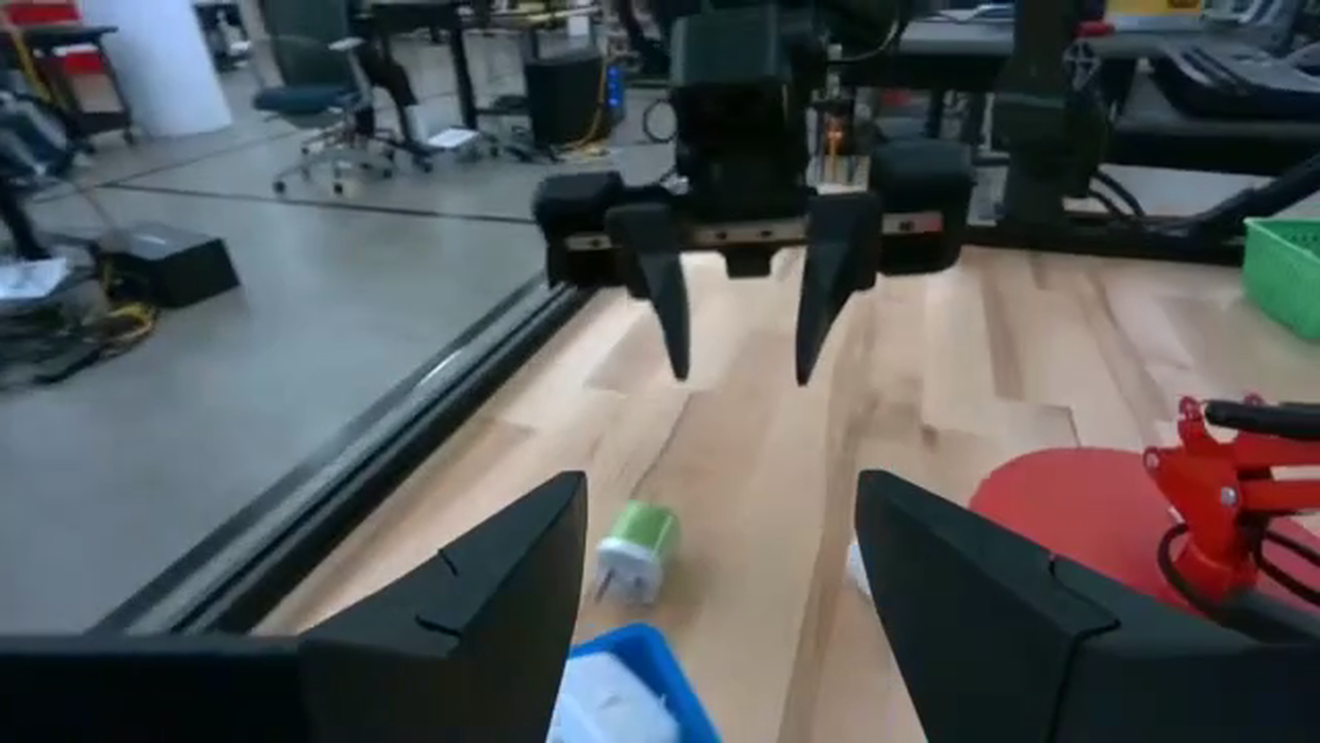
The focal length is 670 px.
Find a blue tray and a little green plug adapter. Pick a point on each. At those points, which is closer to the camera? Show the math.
Blue tray: pixel (640, 647), depth ~ 20.5 cm
Little green plug adapter: pixel (634, 554), depth ~ 28.0 cm
Depths: 20.5 < 28.0
Closer: blue tray
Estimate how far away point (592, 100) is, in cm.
407.4
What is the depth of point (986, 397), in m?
0.419
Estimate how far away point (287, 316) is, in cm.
244.7
